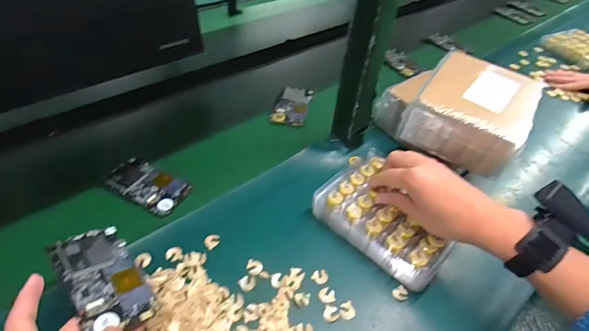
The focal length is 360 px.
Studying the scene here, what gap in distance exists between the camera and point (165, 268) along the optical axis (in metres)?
0.429

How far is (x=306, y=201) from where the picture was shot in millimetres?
534

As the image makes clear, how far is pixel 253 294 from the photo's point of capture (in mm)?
417

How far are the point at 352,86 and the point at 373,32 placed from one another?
8.9 centimetres

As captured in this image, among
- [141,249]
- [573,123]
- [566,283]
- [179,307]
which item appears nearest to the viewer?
[566,283]

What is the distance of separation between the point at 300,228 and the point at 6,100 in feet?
1.575

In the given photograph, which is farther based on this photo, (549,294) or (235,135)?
(235,135)

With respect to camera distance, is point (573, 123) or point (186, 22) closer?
point (186, 22)

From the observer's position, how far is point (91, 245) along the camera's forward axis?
38.0 centimetres

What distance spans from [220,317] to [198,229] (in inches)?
4.77

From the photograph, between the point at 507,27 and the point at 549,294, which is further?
the point at 507,27

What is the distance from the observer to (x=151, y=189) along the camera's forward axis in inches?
20.64

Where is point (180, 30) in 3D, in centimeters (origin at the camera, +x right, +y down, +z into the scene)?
(-21.0, -24.8, 66.6)

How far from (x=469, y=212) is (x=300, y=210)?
0.225 meters

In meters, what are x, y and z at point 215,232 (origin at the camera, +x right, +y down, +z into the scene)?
(-0.104, 0.088, 0.475)

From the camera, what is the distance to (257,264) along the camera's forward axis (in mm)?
443

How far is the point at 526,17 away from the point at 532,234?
1118 mm

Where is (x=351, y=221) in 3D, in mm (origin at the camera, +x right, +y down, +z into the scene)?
(73, 71, 465)

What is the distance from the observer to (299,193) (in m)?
0.539

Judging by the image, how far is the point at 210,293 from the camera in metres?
0.411

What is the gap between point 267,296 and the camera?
0.417 meters

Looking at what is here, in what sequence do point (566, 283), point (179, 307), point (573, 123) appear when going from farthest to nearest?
point (573, 123) > point (179, 307) > point (566, 283)

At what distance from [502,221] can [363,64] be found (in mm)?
263
